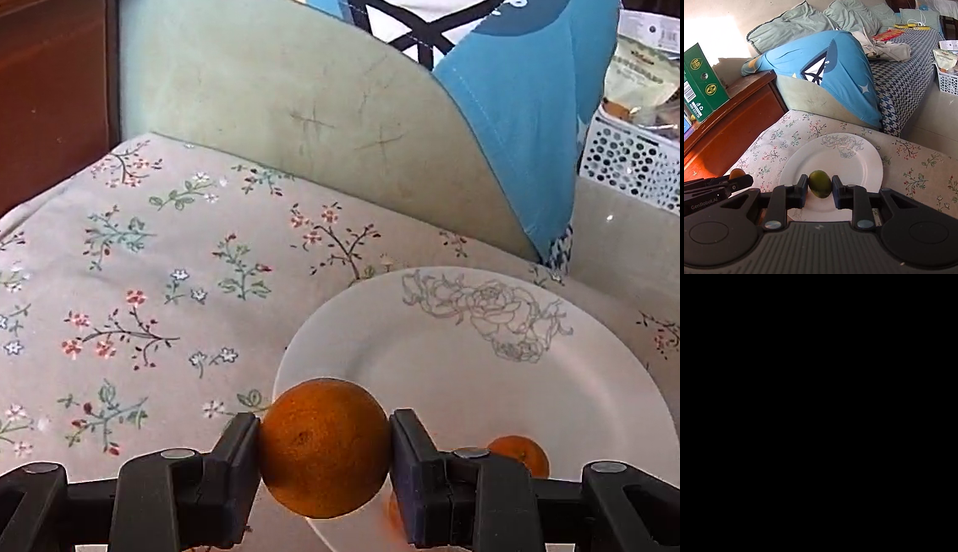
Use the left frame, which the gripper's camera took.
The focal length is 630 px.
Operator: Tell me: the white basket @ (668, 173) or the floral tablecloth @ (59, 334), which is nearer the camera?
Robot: floral tablecloth
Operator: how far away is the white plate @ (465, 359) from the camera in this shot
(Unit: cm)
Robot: 32.3
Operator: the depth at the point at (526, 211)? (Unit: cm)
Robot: 37.7
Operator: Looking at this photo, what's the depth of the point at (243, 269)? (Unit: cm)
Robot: 35.5
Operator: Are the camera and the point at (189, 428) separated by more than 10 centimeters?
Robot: Yes
